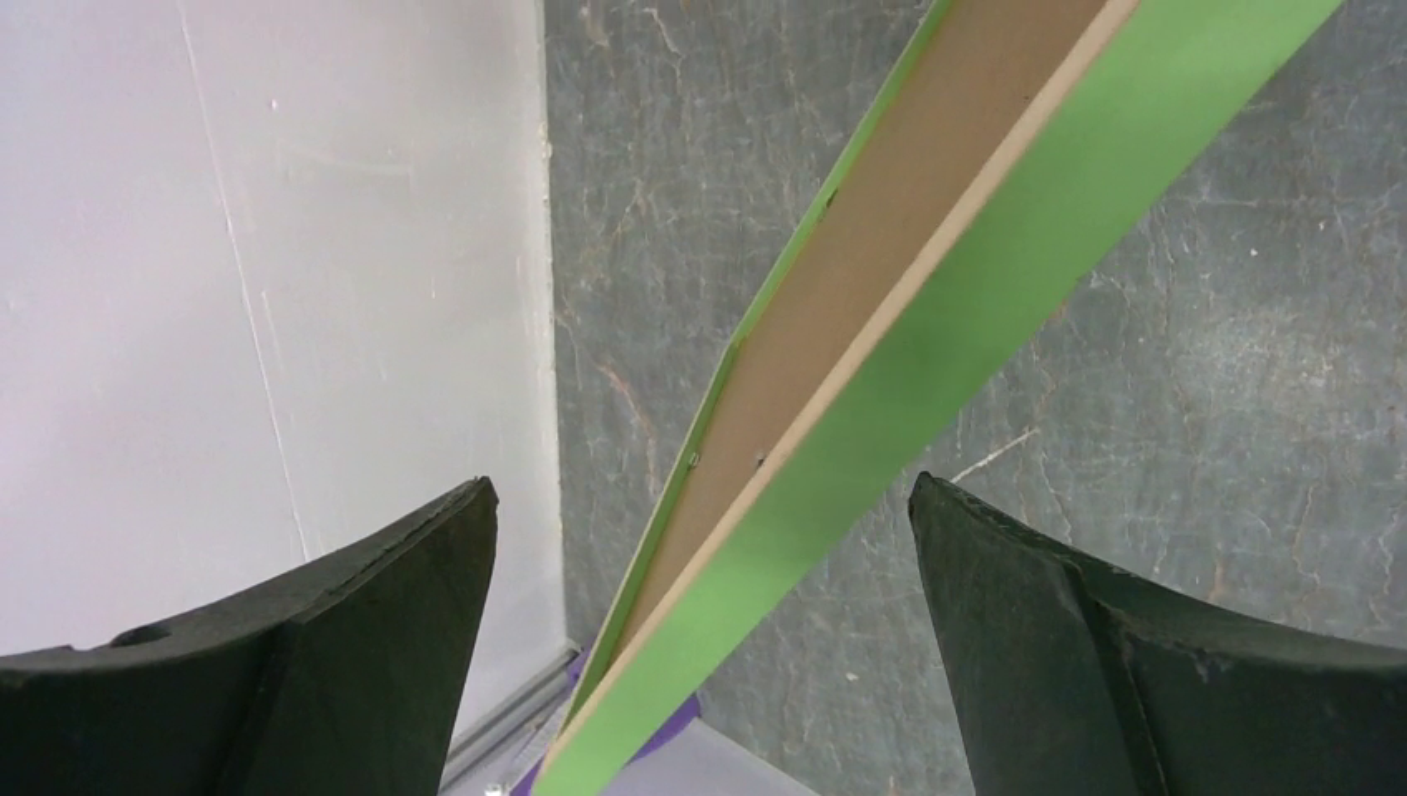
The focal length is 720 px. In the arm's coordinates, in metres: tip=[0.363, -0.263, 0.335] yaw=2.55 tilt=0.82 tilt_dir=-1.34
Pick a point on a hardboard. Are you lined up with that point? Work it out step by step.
Hardboard: at (1022, 214)
Spot straight below the gripper: (1073, 268)
Gap right in the image ≈ 0.053 m, after correcting for the viewing angle (in raw pixels, the point is left of the landing spot)
Gap up in the image ≈ 0.059 m
Image right, in the arm's axes = (cos(yaw), sin(yaw)) = (cos(2.55), sin(2.55)) = (-0.830, 0.558)
Image up, in the arm's axes = (-sin(yaw), cos(yaw)) = (-0.558, -0.830)
Move = gap right * image right + gap up * image up = 0.053 * (-0.830, 0.558) + 0.059 * (-0.558, -0.830) = (-0.077, -0.019) m
New position = tip + move = (0.363, -0.263) + (-0.077, -0.019) = (0.286, -0.282) m
Distance to move = sqrt((-0.077)^2 + (-0.019)^2) = 0.079 m
Lined up (within 0.02 m)? 0.079 >= 0.02, so no
